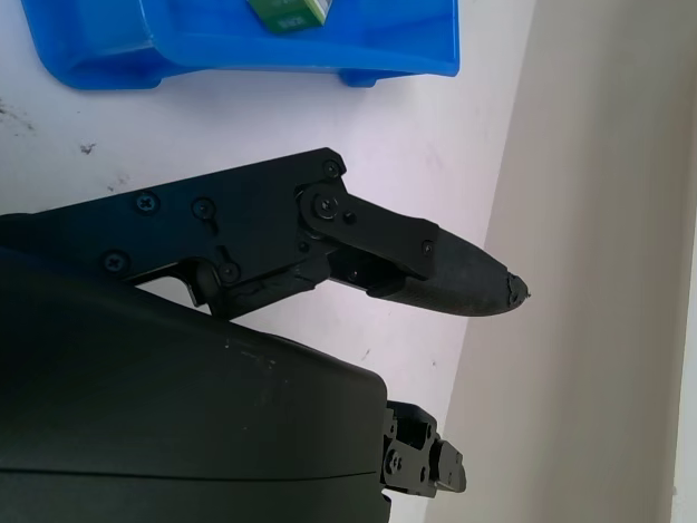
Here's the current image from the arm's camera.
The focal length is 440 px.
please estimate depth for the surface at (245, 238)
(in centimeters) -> 7.7 centimeters
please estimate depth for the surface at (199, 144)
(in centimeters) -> 21.1 centimeters
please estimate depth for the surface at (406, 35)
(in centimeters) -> 30.2 centimeters
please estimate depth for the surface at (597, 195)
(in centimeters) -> 52.5 centimeters
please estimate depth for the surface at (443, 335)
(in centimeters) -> 48.0 centimeters
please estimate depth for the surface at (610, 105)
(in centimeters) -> 55.1 centimeters
